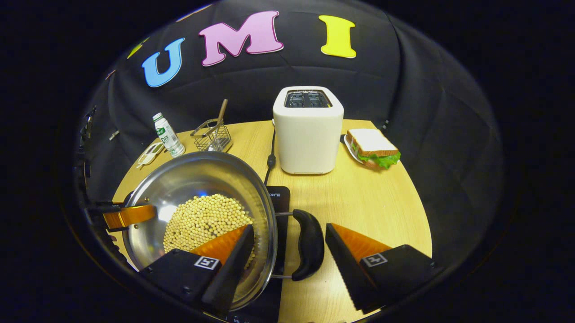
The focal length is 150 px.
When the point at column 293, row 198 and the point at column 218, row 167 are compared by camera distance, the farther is the point at column 293, row 198.
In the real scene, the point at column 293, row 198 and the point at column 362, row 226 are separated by 5.9 inches, point to point.
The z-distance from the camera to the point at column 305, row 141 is 9.7 inches.
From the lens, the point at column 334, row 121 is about 8.4 inches away.
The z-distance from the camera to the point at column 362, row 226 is 8.4 inches.
